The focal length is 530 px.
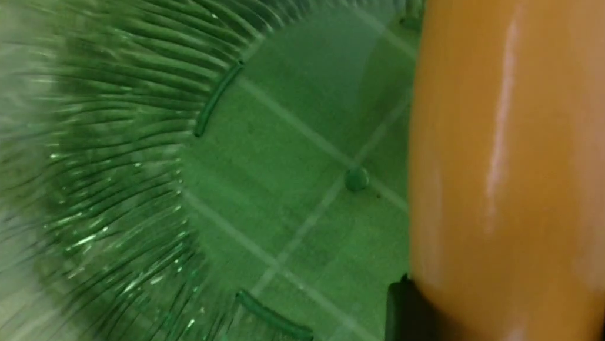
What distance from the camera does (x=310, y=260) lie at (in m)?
0.17

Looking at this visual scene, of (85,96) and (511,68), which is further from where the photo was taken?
(85,96)

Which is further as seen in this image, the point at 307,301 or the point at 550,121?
the point at 307,301

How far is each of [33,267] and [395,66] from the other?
12.9 centimetres

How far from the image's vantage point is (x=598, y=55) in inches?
3.53

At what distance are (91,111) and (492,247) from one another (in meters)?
0.13

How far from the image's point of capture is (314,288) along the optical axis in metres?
0.17

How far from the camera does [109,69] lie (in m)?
0.17

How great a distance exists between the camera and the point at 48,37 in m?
0.15

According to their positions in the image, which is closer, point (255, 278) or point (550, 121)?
point (550, 121)

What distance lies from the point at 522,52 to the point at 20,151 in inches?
5.34

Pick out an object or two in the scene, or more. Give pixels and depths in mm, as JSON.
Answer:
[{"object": "banana", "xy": [515, 178], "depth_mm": 94}]

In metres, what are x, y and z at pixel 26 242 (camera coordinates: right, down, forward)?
(-0.082, 0.021, 0.155)

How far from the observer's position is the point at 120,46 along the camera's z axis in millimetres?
167

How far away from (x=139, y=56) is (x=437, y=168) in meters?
0.11

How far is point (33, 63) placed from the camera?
154mm

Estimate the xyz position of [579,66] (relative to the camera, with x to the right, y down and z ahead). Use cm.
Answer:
(4.5, -1.7, 9.0)

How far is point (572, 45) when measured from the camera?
0.292 feet
